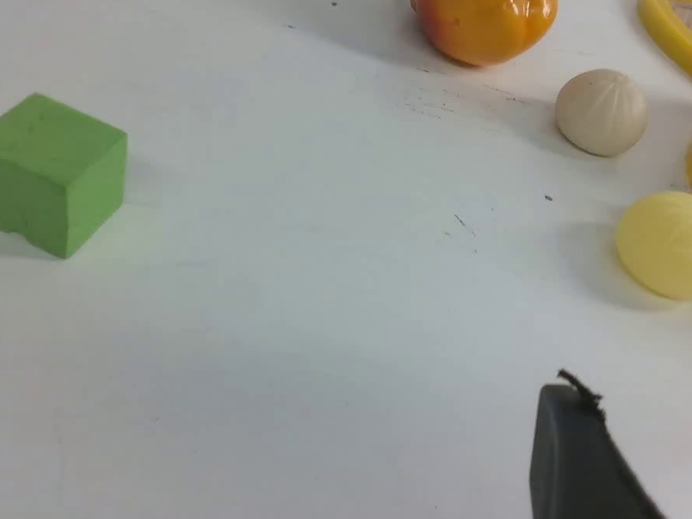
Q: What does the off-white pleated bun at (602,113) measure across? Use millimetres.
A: 50 mm.
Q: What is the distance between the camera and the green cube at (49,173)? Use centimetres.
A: 21.7 cm.
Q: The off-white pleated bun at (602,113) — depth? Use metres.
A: 0.378 m.
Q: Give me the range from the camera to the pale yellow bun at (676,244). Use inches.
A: 12.2 in.
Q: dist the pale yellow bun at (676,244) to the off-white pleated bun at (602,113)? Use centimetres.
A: 10.0 cm.
